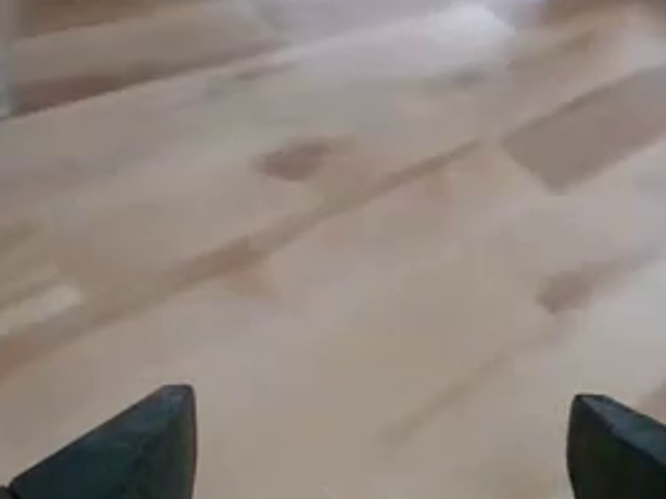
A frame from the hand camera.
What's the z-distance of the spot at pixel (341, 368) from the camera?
258 mm.
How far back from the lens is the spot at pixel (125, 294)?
254 mm.
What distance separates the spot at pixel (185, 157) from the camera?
308 mm.
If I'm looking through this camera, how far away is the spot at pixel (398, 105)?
375 mm.
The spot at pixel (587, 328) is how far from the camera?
305 mm.
